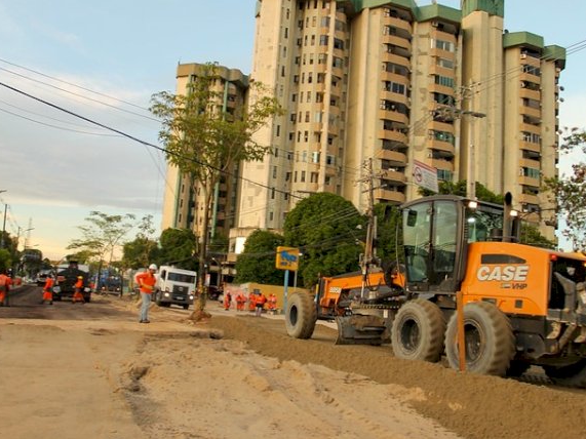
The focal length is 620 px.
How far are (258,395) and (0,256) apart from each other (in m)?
67.9

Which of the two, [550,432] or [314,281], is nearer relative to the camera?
[550,432]

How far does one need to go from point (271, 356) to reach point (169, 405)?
18.4 feet

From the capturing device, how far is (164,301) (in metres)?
40.6

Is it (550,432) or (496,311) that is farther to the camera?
(496,311)

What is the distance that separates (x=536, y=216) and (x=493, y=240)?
68.3 meters

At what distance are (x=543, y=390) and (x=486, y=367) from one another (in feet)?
6.85

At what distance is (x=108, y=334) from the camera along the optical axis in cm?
1386

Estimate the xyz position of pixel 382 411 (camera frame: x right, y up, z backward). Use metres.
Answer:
(1.06, -2.28, -7.37)

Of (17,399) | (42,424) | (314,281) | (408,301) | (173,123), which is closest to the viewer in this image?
(42,424)

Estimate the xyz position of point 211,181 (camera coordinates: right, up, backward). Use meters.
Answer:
(-3.31, 1.58, -25.23)

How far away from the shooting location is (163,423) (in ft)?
20.2

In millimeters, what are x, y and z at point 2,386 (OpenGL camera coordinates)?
(-3587, -2058, -7689)

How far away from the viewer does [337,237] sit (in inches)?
2600

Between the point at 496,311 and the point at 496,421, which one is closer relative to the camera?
the point at 496,421

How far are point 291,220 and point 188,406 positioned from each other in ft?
209

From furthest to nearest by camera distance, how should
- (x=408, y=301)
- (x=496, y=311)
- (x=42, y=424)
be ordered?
(x=408, y=301), (x=496, y=311), (x=42, y=424)

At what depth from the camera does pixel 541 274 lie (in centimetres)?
971

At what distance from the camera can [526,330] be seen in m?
9.85

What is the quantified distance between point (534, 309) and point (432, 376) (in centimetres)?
221

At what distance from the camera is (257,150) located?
89.3 feet

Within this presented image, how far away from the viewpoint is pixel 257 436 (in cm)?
591

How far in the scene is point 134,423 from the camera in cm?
610
